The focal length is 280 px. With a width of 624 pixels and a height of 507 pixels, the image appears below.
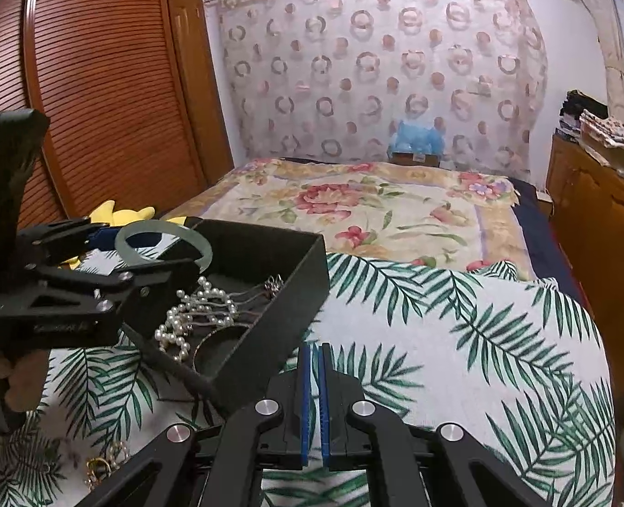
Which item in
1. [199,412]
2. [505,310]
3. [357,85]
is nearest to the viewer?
[199,412]

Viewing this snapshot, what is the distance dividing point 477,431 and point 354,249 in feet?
2.135

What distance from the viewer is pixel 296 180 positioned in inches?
50.28

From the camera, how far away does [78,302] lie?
87 mm

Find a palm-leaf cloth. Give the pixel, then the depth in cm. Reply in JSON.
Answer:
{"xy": [475, 340], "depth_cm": 17.2}

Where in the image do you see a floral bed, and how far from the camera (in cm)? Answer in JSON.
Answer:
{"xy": [361, 202], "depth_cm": 101.5}

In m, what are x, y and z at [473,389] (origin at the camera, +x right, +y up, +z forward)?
(0.104, -0.084, 0.143)

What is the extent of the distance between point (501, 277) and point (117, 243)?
1.870ft

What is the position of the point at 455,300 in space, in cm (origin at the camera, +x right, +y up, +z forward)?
(11.7, -3.6, 20.7)

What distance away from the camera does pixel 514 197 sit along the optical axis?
93.0 centimetres

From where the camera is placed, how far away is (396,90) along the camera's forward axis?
159.8 cm

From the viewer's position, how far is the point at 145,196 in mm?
1035

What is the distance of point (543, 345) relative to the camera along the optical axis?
0.153m

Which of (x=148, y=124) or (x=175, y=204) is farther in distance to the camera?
(x=175, y=204)

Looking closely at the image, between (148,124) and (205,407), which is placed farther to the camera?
(148,124)

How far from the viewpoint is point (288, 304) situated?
17.2 centimetres

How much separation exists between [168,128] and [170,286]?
1258 mm

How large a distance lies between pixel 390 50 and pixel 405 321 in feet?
6.275

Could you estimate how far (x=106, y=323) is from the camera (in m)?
0.091
